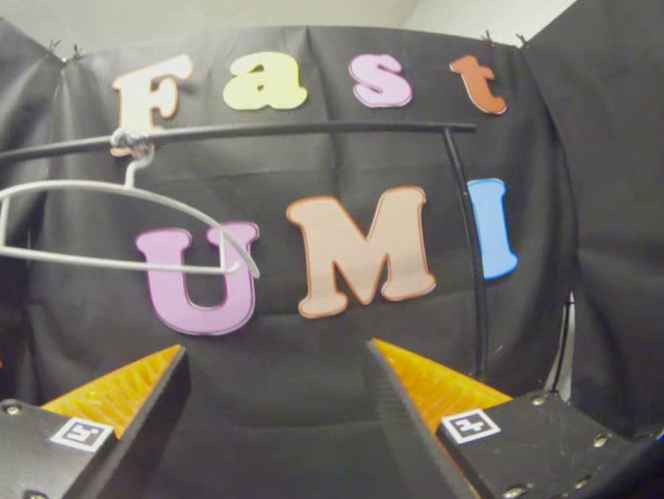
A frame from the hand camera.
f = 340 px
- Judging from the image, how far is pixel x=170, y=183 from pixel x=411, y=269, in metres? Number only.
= 0.640
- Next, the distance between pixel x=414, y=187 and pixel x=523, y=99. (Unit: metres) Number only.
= 0.715
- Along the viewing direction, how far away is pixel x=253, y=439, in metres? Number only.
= 0.693
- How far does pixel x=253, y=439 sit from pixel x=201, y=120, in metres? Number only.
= 0.957
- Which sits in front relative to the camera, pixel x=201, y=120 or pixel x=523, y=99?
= pixel x=201, y=120
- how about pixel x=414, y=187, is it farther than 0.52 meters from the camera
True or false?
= True
